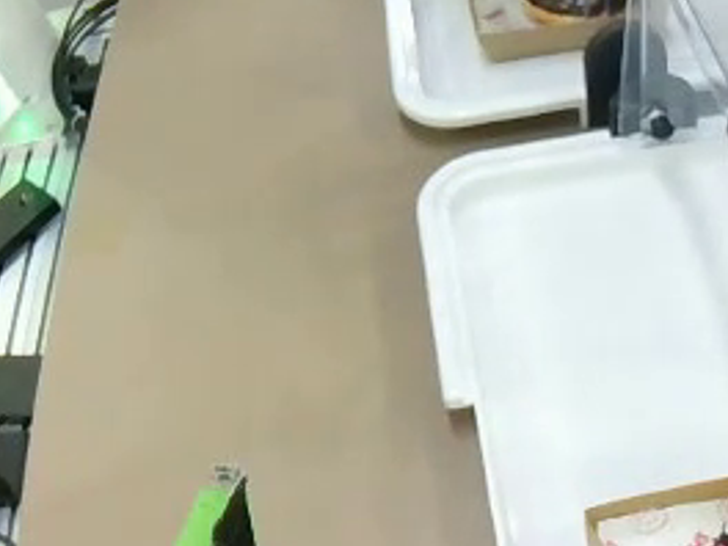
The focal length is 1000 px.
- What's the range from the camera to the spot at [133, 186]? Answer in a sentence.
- From the lens, the spot at [133, 186] is about 70.7 cm away.
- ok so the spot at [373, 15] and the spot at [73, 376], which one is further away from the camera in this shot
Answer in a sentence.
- Depth comparison of the spot at [373, 15] and the spot at [73, 376]: the farther is the spot at [373, 15].
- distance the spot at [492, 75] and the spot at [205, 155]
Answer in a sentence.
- Measured point to point, the spot at [492, 75] and the spot at [205, 155] are 21.3 cm apart.
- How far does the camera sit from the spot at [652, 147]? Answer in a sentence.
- Relative to the camera, the spot at [652, 147] sits at a depth of 60.6 cm.
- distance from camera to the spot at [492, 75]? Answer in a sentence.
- The z-distance from the camera to the spot at [492, 75] is 69.1 cm.
